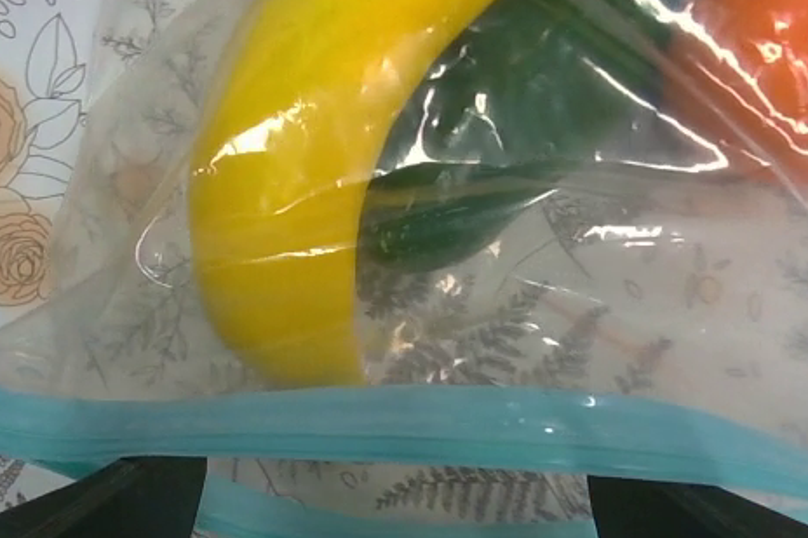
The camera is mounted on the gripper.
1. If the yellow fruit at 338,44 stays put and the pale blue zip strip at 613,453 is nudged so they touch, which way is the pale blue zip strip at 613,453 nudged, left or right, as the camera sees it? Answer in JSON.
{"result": "left"}
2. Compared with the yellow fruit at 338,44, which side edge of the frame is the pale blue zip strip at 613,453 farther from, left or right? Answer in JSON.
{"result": "left"}
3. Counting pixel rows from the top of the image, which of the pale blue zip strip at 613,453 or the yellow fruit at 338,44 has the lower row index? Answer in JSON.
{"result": "the yellow fruit"}
